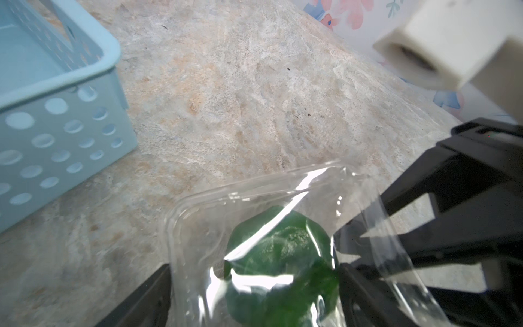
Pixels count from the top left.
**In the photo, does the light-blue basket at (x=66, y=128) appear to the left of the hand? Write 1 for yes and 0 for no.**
1

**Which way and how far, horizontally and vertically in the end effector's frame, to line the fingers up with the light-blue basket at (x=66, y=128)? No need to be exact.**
It's 11 cm left and 6 cm up.

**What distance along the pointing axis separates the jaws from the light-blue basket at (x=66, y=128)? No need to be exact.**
Around 4 cm forward.

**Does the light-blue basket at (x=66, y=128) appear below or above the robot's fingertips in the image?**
In the image, the light-blue basket at (x=66, y=128) is above the robot's fingertips.

